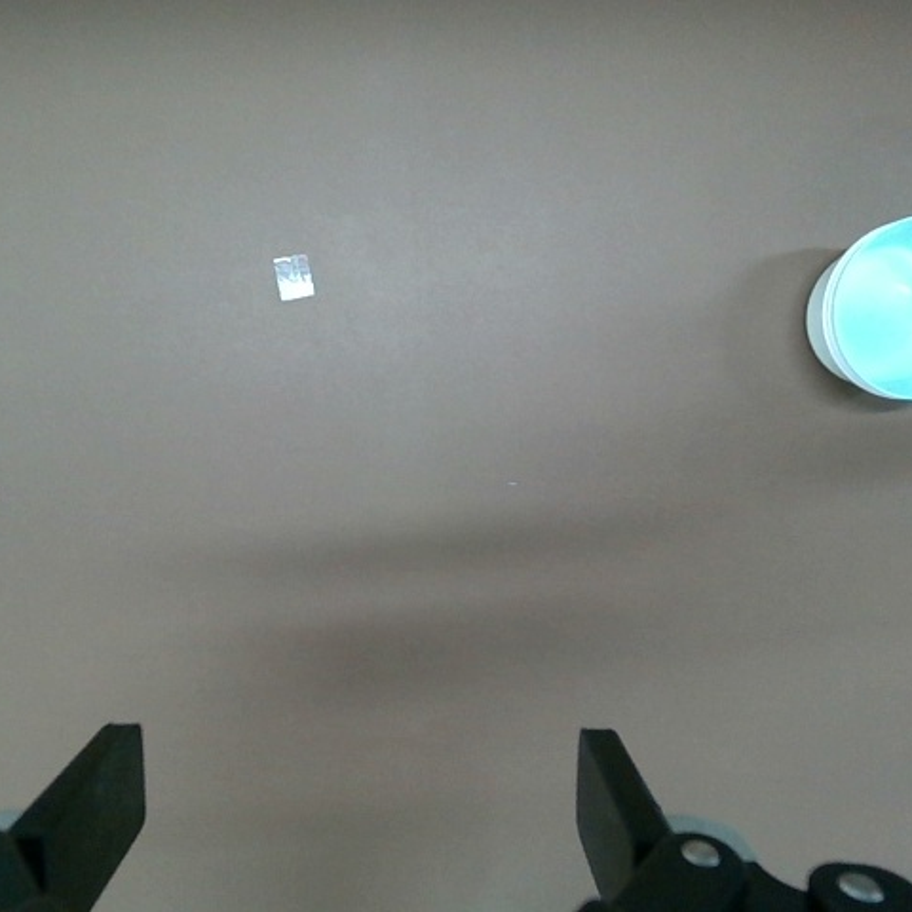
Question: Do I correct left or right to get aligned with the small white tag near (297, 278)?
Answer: left

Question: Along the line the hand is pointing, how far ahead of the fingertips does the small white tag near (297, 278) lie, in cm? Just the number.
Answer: 37.9

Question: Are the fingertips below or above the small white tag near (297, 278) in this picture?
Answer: below

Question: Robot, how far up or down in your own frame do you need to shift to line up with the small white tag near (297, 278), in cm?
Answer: 16.3 up

